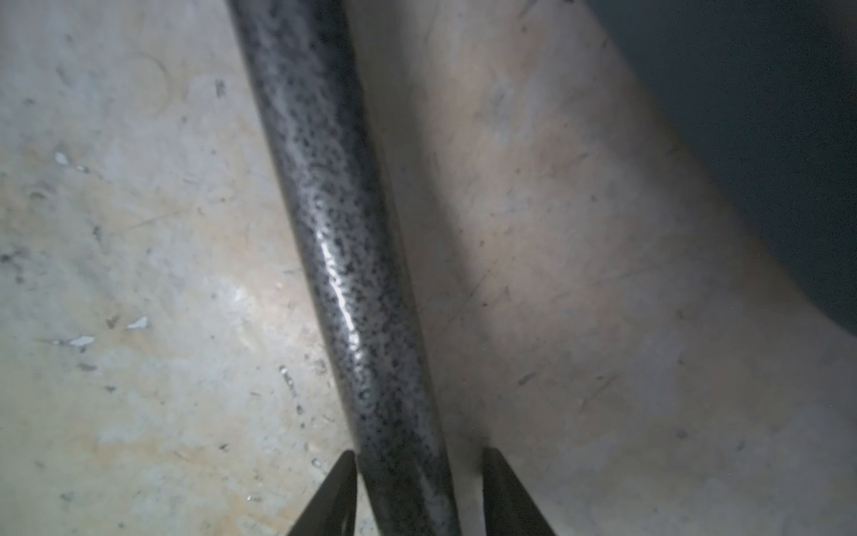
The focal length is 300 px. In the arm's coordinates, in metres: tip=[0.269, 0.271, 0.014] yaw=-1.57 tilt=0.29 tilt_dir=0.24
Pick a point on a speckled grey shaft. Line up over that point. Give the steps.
Speckled grey shaft: pixel (403, 414)
Going straight down, the gripper lands at: (424, 456)
Offset right in the image ≈ -0.004 m
Offset up in the image ≈ 0.026 m
Image right, in the arm's axes = (cos(yaw), sin(yaw)) = (cos(-1.57), sin(-1.57)) = (0.001, -1.000)
Image up, in the arm's axes = (-sin(yaw), cos(yaw)) = (1.000, 0.001)
Move = offset right × image right + offset up × image up = -0.004 × (0.001, -1.000) + 0.026 × (1.000, 0.001) = (0.026, 0.004) m
Target = tip + move = (0.269, 0.271) + (0.026, 0.004) = (0.295, 0.275) m
Length of the move = √(0.026² + 0.004²) = 0.026 m
Lined up to begin with (within 0.02 m)? 0.026 ≥ 0.02, so no
